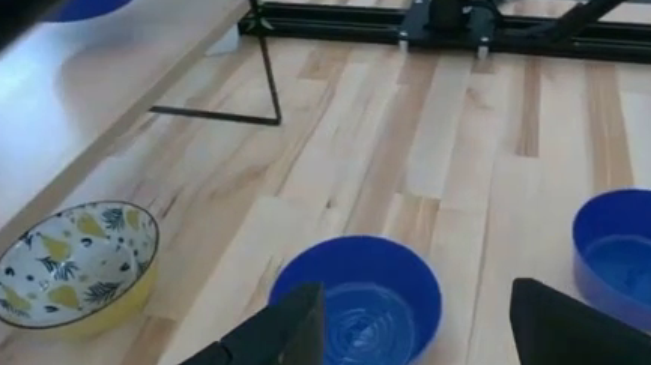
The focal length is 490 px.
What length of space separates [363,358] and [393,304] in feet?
0.16

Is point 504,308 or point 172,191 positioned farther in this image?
point 172,191

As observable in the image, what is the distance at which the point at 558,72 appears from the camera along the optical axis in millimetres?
611

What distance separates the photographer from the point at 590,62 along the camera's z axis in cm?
62.2

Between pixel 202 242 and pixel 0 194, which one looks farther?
pixel 202 242

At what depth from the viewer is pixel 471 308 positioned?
0.36 meters

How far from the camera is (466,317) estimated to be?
35.9cm

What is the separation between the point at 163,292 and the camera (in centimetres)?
41.7

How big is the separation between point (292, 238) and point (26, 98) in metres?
0.23

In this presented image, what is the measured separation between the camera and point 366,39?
2.361 feet

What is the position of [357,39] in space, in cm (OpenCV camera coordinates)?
(4.8, -20.7, 72.4)

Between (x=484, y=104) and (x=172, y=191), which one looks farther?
(x=484, y=104)

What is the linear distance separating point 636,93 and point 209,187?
0.51 m

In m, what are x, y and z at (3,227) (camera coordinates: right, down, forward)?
(-0.169, 0.025, 0.274)

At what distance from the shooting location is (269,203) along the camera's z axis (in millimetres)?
485

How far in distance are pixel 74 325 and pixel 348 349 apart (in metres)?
0.19

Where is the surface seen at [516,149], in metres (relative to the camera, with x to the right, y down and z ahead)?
(0.204, -0.036, 0.506)

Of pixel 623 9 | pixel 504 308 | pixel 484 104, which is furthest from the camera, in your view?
pixel 623 9

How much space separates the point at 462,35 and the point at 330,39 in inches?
7.66

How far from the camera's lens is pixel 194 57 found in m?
0.42

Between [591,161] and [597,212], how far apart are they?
0.12m

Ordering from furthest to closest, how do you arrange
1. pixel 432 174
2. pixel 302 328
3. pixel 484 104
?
pixel 484 104, pixel 432 174, pixel 302 328

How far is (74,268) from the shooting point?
16.65 inches
